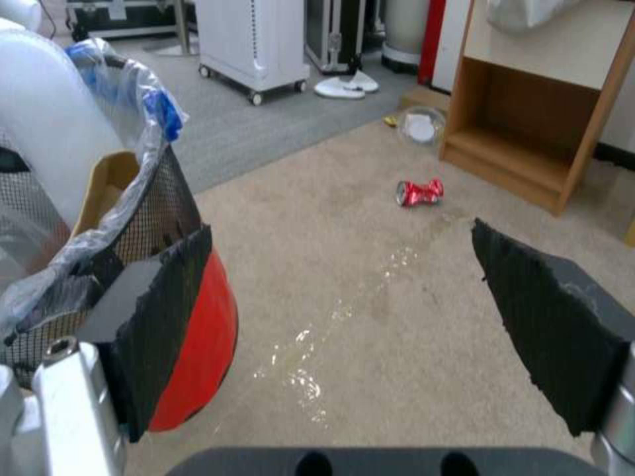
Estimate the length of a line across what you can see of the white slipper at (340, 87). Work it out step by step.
Physical span ~ 25.3 cm
Endpoints: (314, 86), (362, 89)
Span in pixels = sqrt((362 - 314)**2 + (89 - 86)**2) = 48 px
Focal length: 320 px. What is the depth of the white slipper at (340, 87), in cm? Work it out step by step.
Depth = focal length * physical span / span in pixels = 320 * 25.3 / 48 = 168.7 cm
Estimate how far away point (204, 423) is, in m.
0.51
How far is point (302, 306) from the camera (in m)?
0.68
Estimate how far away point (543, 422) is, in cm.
52.7
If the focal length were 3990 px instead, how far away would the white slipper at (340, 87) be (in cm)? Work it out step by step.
Depth = focal length * physical span / span in pixels = 3990 * 25.3 / 48 = 2103.1 cm
